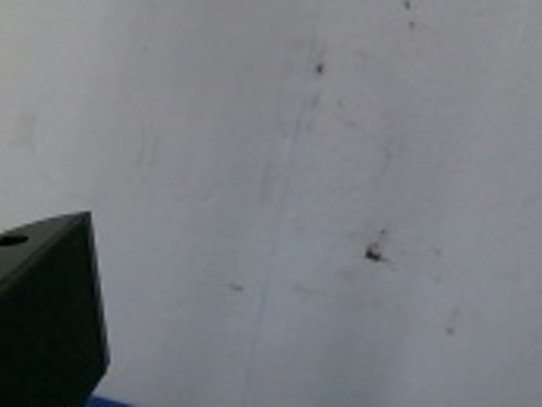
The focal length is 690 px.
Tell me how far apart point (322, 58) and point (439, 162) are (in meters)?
0.061

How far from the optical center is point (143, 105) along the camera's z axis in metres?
0.289

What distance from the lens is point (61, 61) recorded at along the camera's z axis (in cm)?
29.6

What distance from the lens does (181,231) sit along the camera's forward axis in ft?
0.943

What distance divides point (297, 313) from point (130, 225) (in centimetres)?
7.9

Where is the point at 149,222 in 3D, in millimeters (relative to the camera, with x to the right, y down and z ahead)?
(-49, 8, 290)

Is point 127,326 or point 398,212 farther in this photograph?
point 127,326

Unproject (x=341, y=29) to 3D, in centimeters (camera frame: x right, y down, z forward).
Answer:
(2.8, -6.8, 26.9)

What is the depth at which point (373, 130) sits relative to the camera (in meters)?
0.268

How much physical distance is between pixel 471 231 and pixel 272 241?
0.079 meters

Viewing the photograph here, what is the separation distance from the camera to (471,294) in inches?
10.31

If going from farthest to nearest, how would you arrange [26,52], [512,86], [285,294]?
[26,52]
[285,294]
[512,86]

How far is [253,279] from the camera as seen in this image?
0.281 m

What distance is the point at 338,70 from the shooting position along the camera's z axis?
0.887 feet

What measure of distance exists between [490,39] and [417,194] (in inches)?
2.57

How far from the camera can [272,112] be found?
27.7 centimetres

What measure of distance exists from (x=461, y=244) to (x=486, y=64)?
70 millimetres

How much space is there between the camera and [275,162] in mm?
277

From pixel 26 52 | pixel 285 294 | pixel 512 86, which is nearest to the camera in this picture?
pixel 512 86

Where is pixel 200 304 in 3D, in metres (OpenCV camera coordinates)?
(-0.028, 0.042, 0.287)

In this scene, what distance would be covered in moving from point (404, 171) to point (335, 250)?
4.2cm

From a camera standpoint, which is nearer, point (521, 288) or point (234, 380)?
point (521, 288)
